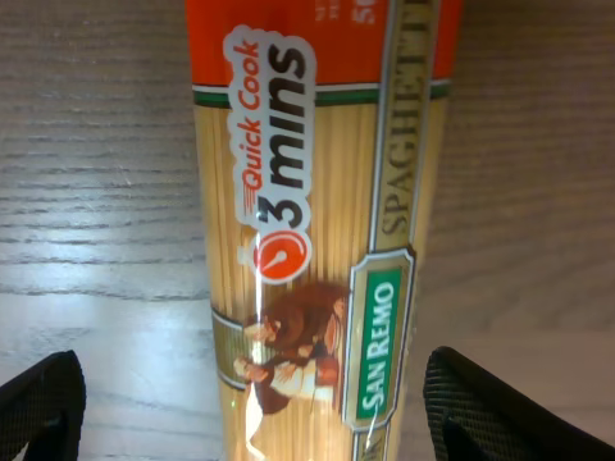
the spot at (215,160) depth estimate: 12.3 centimeters.
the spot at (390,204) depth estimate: 13.2 centimeters.
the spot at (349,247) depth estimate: 13.5 centimeters.
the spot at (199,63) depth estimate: 11.4 centimeters.
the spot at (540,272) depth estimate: 19.9 centimeters.
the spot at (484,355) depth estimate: 21.3 centimeters.
